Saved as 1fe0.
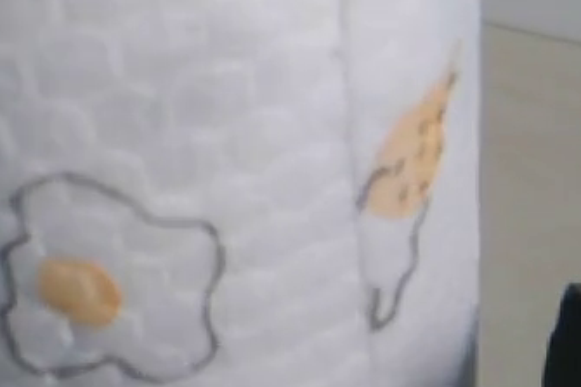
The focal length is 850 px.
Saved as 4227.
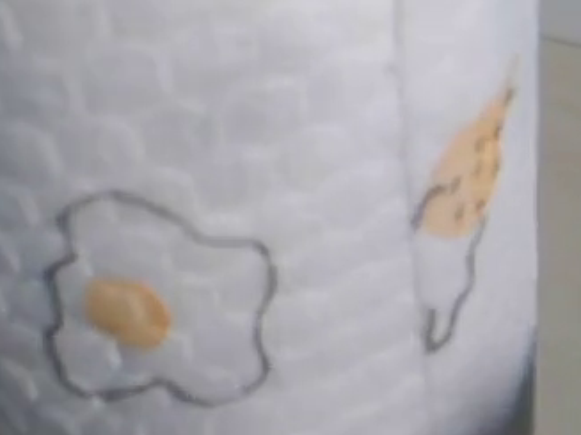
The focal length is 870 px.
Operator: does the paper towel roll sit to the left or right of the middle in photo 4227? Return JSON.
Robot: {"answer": "left"}
